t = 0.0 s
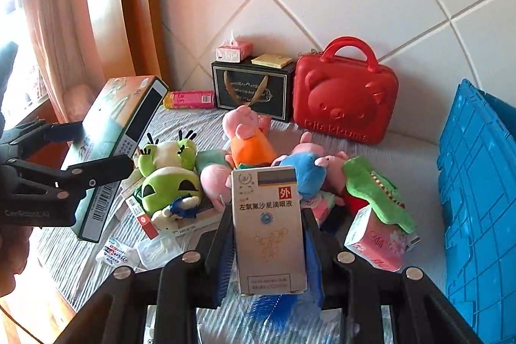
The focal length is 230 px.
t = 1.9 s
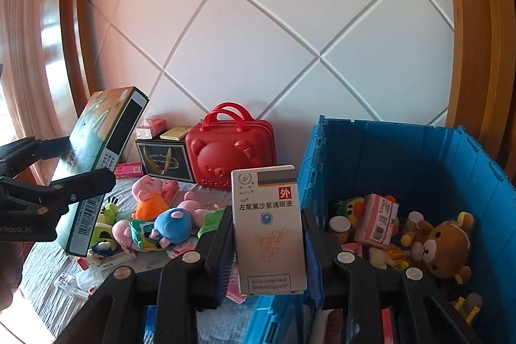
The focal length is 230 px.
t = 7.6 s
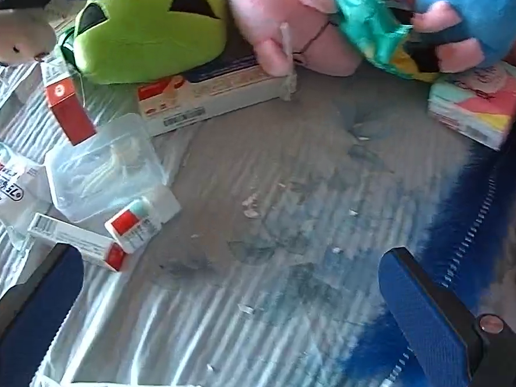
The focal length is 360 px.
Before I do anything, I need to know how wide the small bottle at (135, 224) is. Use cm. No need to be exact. 3
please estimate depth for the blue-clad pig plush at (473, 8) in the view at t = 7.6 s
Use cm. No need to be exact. 20
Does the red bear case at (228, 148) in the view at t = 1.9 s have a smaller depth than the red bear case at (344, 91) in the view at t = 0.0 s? no
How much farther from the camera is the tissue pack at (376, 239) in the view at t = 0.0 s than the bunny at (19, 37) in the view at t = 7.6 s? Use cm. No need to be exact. 18
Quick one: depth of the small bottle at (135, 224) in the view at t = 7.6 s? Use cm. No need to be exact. 23
